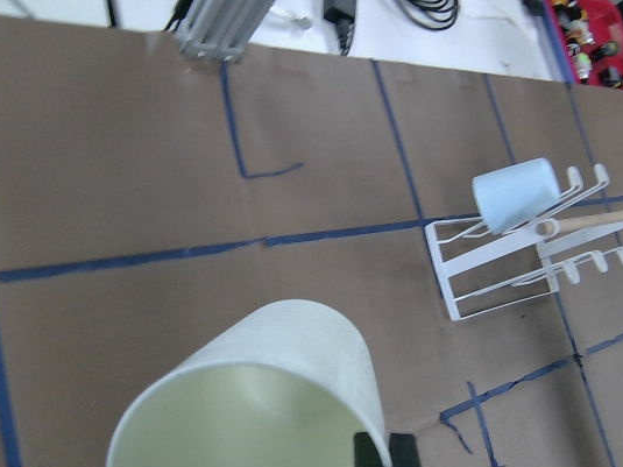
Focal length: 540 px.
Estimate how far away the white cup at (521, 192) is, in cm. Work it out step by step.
Physical size ≈ 9.5 cm
Endpoints: (479, 207), (557, 181)
Apparent size = √((557 − 479)² + (207 − 181)²) = 82 px
Depth = focal length × physical size ÷ apparent size = 540 × 9.5 ÷ 82 = 62.6 cm
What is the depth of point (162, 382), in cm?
15.3
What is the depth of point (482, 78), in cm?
88.2
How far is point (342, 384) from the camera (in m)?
0.145
